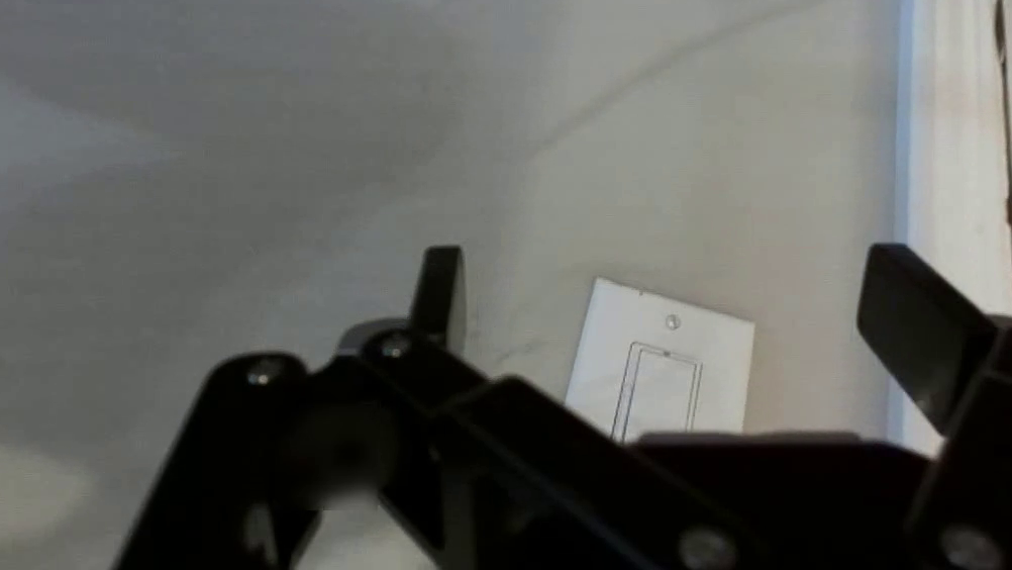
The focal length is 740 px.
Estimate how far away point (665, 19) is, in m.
0.436
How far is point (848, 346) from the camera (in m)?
0.358
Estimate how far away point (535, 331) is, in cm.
34.5
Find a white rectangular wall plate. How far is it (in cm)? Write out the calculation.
Position in the image: (662, 361)
Endpoints: (577, 350), (745, 395)
Span in pixels = sqrt((745 - 577)^2 + (395 - 350)^2) = 174 px
Real span: about 7.9 cm
Distance = focal length * real span / span in pixels = 740 * 7.9 / 174 = 33.6 cm
